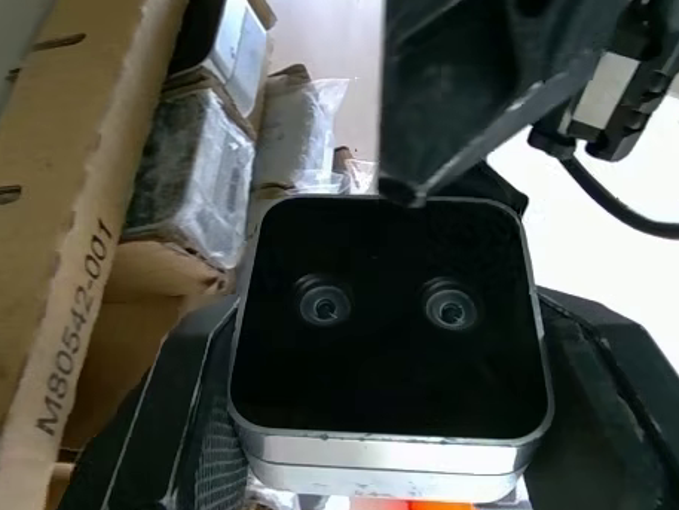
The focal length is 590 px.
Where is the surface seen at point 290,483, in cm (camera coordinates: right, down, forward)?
(-0.7, 3.3, 8.4)

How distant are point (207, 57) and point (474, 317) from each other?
111 millimetres

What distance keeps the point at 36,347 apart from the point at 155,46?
0.294 ft

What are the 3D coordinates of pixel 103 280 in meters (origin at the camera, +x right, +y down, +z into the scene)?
(-0.050, 0.005, 0.124)

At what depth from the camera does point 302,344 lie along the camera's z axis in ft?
0.270

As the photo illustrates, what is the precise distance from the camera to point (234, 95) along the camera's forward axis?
16.6 cm

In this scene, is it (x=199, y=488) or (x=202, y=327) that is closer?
(x=199, y=488)

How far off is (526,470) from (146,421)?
0.173 ft

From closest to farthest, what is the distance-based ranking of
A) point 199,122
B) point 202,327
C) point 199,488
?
point 199,488, point 202,327, point 199,122

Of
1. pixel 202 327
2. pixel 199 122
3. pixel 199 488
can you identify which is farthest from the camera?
pixel 199 122

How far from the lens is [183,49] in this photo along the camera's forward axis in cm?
16.3

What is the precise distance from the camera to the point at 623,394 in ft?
0.220

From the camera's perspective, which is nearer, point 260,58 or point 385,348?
point 385,348

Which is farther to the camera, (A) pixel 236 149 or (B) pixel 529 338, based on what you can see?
(A) pixel 236 149

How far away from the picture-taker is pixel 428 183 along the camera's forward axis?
2.93 inches

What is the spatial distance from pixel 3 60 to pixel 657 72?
15.4 centimetres

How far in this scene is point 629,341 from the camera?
0.245 feet

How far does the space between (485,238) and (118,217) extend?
83mm

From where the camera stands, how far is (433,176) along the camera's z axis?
7.4 cm

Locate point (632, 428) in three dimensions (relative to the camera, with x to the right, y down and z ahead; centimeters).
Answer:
(3.1, 1.8, 6.2)

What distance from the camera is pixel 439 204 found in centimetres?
9.5

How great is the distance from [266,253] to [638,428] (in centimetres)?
5.5

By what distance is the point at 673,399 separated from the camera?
65mm
